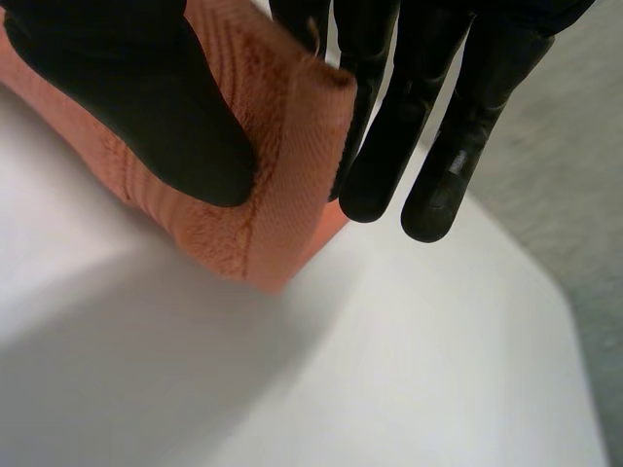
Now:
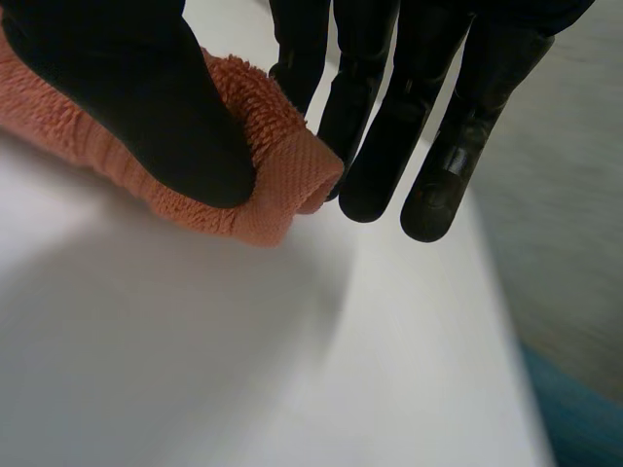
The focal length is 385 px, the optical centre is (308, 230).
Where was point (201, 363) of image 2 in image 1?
out of view
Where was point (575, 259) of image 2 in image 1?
out of view
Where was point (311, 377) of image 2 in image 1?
out of view
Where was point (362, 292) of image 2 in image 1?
[486, 433]
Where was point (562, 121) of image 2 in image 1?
out of view
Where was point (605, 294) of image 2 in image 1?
out of view
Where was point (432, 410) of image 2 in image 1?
out of view
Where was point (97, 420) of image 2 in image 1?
out of view
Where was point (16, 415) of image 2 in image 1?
out of view
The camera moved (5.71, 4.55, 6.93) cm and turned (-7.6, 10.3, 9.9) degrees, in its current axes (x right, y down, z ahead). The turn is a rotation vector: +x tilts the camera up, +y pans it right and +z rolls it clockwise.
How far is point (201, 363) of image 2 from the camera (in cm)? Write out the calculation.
In image 1: out of view, so can't triangulate
Depth ≈ 13.0 cm
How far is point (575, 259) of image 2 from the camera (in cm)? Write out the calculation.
In image 1: out of view, so can't triangulate
Depth ≈ 63.2 cm
